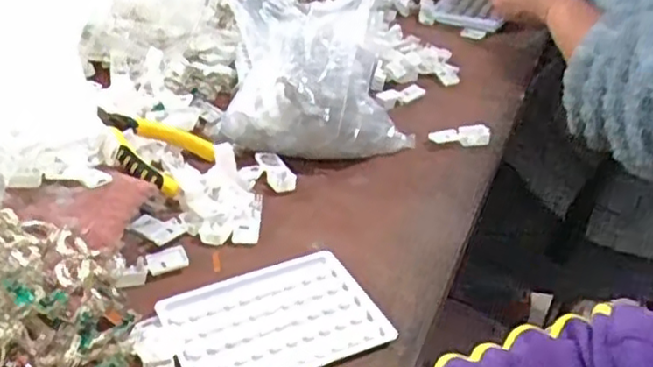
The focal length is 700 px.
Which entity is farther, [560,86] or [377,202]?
[560,86]

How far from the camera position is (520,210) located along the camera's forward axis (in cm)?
82.8

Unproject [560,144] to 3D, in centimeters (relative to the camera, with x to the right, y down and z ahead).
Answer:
(24.6, -4.1, 74.7)

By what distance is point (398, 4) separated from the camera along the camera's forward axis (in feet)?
3.141

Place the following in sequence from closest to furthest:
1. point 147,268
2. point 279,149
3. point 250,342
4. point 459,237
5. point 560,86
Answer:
1. point 250,342
2. point 147,268
3. point 459,237
4. point 279,149
5. point 560,86

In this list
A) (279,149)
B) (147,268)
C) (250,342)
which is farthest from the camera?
(279,149)

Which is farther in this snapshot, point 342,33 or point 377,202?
point 342,33

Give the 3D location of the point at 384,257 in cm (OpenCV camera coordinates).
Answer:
(4.2, 5.4, 51.4)

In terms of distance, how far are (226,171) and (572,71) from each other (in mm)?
372

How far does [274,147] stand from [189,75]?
18.8cm

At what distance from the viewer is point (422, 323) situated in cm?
46.0

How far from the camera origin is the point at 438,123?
74.9cm

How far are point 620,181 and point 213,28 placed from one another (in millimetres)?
490

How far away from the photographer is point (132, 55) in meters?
0.764

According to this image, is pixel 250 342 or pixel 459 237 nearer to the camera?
pixel 250 342

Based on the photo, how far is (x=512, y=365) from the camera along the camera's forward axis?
314 millimetres

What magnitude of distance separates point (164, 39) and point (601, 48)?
45.8 centimetres

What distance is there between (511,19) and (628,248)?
11.83 inches

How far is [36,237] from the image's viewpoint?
0.459 metres

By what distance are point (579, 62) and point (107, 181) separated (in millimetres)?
471

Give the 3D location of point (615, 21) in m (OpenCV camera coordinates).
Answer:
(0.286, -0.160, 0.704)

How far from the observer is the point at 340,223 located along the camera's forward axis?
0.535m

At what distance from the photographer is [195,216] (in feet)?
1.757
